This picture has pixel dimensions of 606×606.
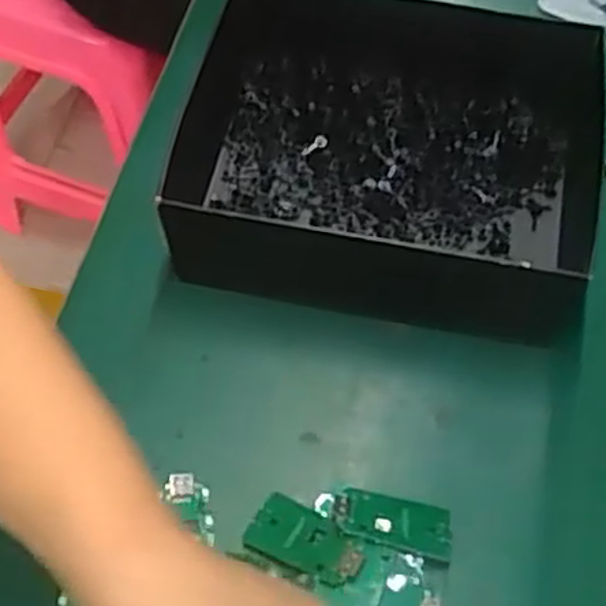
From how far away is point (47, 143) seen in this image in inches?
59.73

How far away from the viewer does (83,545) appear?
10.18 inches

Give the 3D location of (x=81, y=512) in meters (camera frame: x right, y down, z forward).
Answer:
(-0.065, 0.061, 0.260)

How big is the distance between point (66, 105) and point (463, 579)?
1.221 m

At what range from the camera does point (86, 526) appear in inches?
10.17

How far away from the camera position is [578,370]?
19.97 inches

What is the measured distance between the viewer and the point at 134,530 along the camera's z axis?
0.865 ft

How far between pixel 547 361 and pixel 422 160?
15.6cm

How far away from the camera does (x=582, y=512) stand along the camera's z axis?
47.8cm

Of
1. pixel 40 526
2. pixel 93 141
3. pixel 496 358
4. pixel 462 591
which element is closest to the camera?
pixel 40 526

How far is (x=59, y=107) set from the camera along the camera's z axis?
1.480 meters

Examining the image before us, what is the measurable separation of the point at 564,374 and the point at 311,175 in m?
0.204

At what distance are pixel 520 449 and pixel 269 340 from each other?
0.517ft

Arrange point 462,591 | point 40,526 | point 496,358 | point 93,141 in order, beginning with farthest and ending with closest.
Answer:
point 93,141 > point 496,358 > point 462,591 > point 40,526

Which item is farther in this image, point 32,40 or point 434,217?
point 32,40

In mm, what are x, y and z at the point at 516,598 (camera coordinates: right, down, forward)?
(109, 151, 458)

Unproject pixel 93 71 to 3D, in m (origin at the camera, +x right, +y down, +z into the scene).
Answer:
(-0.256, -0.283, 1.059)

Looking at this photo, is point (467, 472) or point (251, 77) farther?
point (251, 77)

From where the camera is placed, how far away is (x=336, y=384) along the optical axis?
517 millimetres

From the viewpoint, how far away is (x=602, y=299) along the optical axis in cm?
53.4

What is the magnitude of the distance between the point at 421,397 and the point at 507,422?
5.0 centimetres

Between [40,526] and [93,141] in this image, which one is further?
[93,141]

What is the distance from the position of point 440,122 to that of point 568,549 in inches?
11.07
